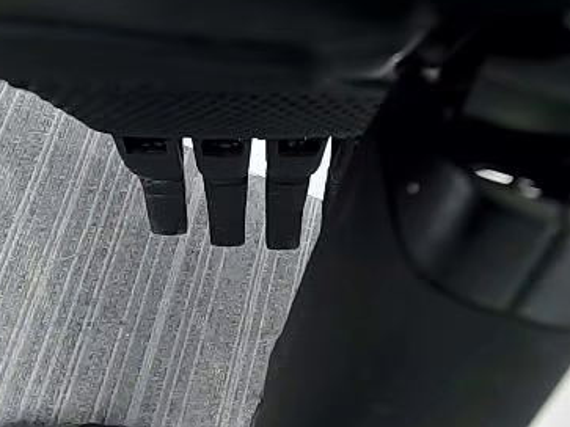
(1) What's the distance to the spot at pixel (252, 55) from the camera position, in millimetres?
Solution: 54 mm
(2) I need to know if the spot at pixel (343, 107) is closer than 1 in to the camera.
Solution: No
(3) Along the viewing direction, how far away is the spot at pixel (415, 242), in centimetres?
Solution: 4.9 cm
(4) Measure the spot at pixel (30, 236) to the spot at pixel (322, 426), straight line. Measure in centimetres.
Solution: 61.1 cm
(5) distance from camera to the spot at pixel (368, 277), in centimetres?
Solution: 5.2 cm
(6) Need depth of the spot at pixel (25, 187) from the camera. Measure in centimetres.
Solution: 59.3 cm
